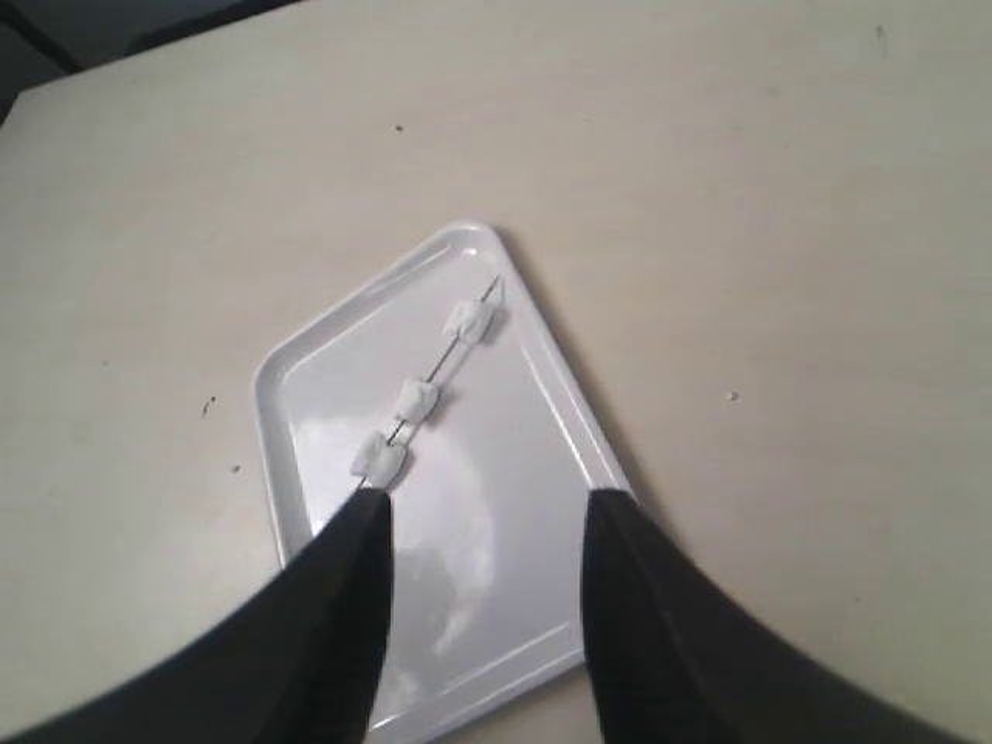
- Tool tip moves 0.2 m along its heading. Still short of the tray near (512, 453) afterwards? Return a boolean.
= true
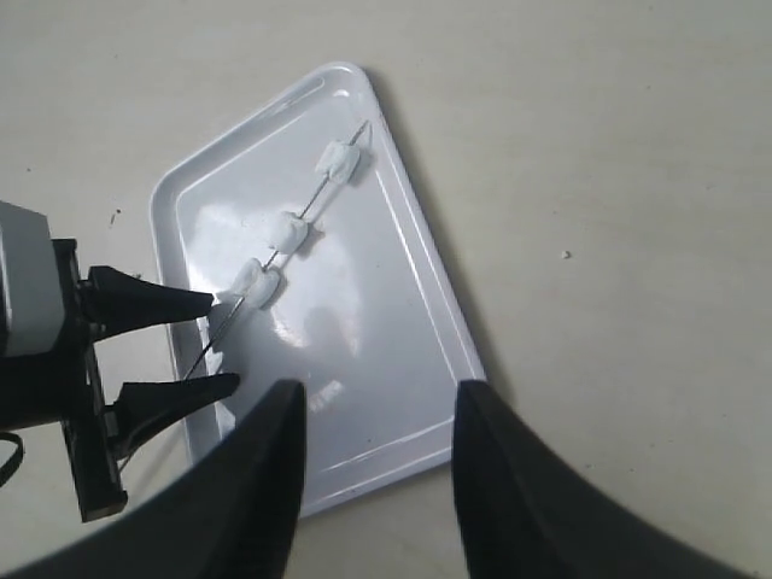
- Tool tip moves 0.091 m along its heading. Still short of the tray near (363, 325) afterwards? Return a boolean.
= true
